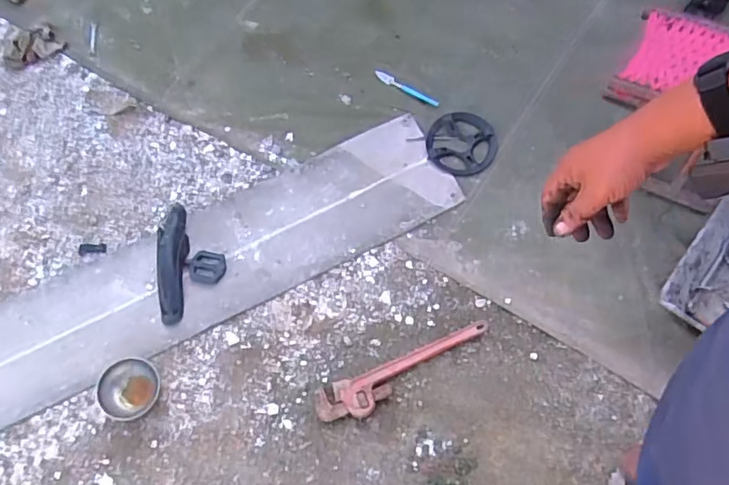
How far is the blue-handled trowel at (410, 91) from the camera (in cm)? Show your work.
Opposite edges: (374, 71), (438, 106)
Real size ≈ 20.1 cm
Size in pixels = √((438 - 374)² + (106 - 71)²) = 73 px
Focal length ≈ 540 px
Depth = focal length × real size / size in pixels = 540 × 20.1 / 73 = 148.7 cm
